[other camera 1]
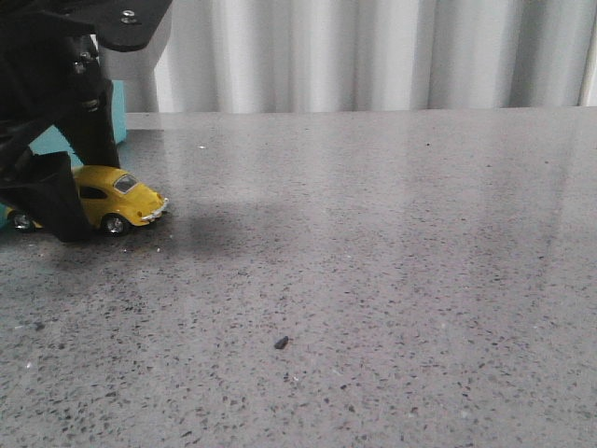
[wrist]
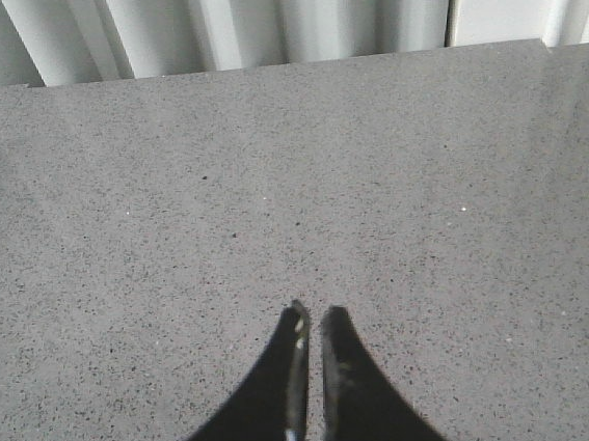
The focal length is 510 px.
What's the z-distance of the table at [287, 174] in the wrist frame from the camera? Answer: 52.2 cm.
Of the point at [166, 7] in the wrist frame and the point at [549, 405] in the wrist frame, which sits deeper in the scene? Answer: The point at [166, 7] in the wrist frame.
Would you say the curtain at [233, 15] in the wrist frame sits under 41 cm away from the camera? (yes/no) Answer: No.
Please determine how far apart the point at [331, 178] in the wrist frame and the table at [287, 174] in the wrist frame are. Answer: 4.7 cm.
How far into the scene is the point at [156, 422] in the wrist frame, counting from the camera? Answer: 36.3 cm.
